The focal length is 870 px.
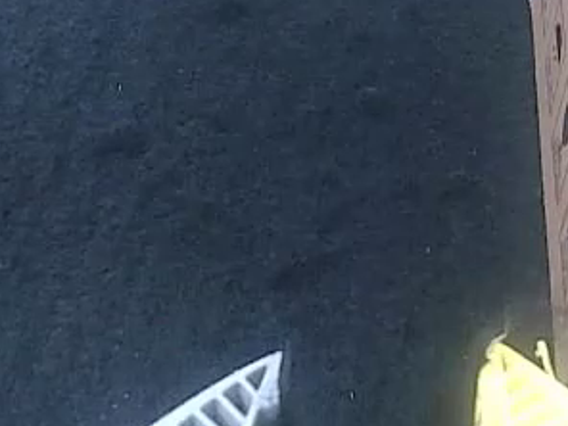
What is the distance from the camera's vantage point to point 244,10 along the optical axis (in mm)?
270

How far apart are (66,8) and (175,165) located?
69mm

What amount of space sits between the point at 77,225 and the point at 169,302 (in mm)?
32

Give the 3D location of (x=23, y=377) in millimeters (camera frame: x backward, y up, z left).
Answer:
(-200, -36, 57)

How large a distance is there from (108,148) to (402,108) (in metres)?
0.081

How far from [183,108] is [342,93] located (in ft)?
0.148

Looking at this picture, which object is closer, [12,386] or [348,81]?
[12,386]

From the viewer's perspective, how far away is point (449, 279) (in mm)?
214

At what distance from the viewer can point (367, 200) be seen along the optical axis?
0.228 m

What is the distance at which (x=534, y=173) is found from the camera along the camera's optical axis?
0.765ft

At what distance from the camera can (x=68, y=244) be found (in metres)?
0.220

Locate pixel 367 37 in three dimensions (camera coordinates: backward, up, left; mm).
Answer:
(-263, 53, -25)

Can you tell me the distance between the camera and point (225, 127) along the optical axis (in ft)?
0.796

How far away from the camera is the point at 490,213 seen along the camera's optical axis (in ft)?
0.740

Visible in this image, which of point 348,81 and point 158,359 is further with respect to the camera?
point 348,81

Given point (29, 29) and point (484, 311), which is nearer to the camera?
point (484, 311)

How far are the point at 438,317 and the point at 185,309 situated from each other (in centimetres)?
6.1

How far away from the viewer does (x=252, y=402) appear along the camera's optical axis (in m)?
0.121

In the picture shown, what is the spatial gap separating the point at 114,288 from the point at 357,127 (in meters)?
0.079

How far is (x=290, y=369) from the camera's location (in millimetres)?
202

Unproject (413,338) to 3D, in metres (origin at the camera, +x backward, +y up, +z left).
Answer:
(-0.205, -0.030, -0.031)
